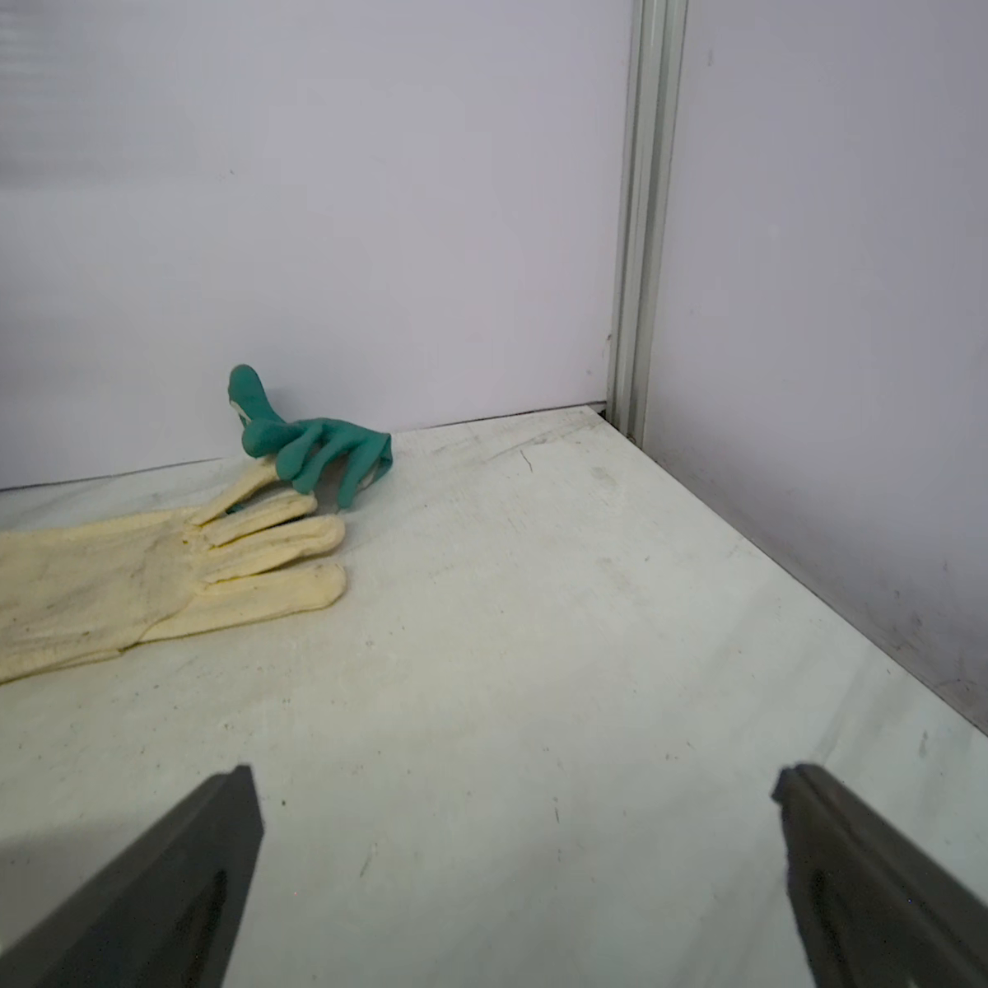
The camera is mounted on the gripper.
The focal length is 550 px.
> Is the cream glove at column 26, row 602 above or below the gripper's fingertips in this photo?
above
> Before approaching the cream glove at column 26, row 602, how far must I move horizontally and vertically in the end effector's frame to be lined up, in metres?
0.279 metres left and 0.112 metres down
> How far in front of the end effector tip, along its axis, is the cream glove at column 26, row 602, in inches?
~7.5 inches
